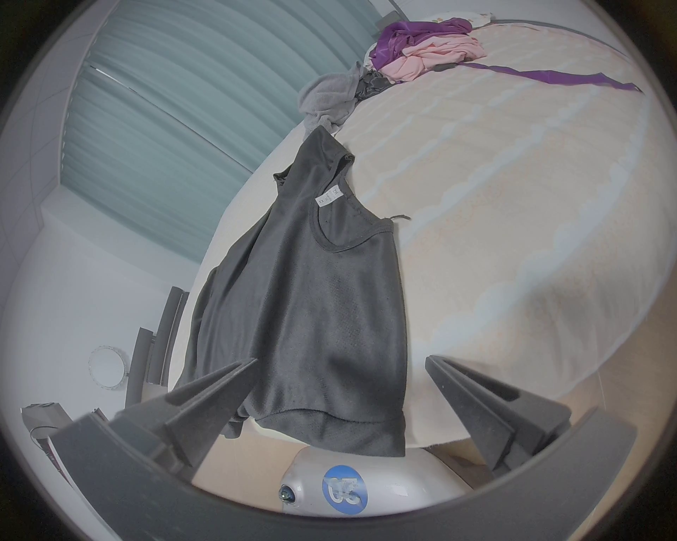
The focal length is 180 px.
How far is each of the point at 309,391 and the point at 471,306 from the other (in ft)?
0.40

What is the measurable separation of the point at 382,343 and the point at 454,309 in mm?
46

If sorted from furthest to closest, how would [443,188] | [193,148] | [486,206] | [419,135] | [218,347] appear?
[193,148]
[218,347]
[419,135]
[443,188]
[486,206]

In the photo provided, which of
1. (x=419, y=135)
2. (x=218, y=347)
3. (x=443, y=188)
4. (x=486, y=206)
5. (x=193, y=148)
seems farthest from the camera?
(x=193, y=148)

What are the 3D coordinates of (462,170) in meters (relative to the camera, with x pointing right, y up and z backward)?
(0.099, 0.079, -0.116)

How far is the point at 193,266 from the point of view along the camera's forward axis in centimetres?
215.9

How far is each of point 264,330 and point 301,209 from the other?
16.1 cm

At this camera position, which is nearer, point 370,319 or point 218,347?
point 370,319

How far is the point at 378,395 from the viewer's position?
9.0 cm

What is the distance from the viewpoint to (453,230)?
0.11 metres

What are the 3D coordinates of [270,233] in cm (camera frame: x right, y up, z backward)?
(-11.8, 6.5, -30.6)

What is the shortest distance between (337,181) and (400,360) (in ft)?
0.75

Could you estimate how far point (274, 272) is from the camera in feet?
0.64

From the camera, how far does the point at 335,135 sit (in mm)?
346

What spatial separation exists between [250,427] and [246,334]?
11.7cm

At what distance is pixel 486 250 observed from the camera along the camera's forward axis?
0.09m

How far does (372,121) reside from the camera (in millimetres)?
263

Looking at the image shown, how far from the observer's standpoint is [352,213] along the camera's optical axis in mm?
182

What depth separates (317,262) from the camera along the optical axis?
0.591 feet

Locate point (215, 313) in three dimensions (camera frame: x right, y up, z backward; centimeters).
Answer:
(-25.5, -8.9, -33.1)

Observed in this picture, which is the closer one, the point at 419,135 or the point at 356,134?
the point at 419,135

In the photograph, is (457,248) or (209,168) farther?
(209,168)
